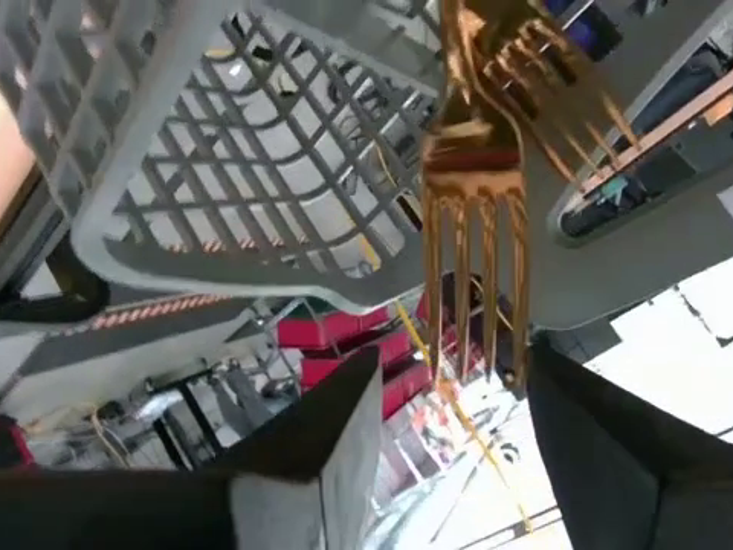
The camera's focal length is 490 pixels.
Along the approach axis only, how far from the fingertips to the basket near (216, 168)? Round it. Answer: ~5 centimeters.
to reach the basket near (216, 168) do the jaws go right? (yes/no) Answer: No.
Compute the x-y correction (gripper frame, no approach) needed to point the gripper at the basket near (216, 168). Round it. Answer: 6 centimeters to the left and 4 centimeters up.
